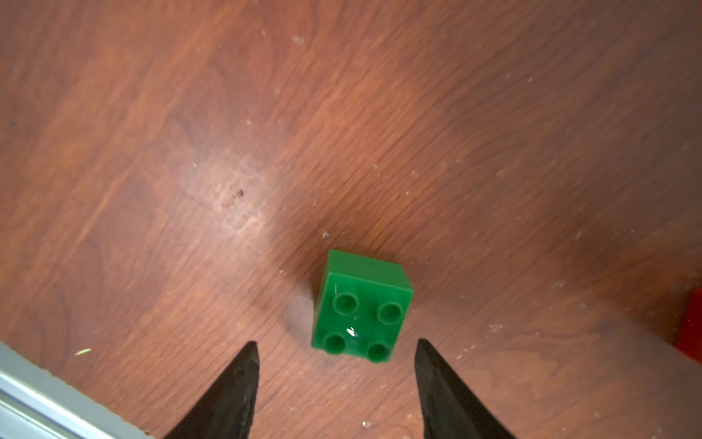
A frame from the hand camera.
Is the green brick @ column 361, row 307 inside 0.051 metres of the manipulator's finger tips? Yes.
